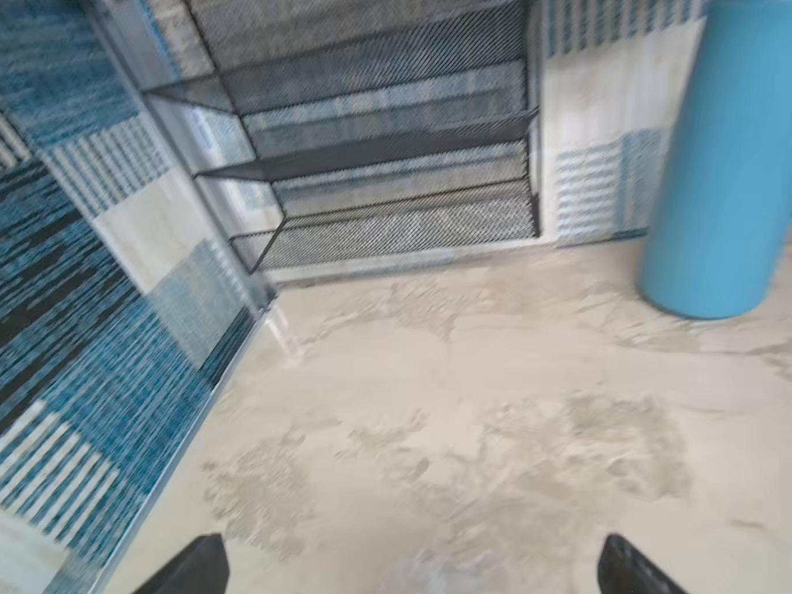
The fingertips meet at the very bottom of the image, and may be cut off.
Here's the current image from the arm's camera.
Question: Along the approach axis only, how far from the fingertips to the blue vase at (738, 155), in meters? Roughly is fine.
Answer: approx. 0.22 m

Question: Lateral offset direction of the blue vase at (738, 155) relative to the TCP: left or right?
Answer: right

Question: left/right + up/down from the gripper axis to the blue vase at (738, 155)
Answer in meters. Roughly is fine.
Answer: 0.23 m to the right and 0.07 m up

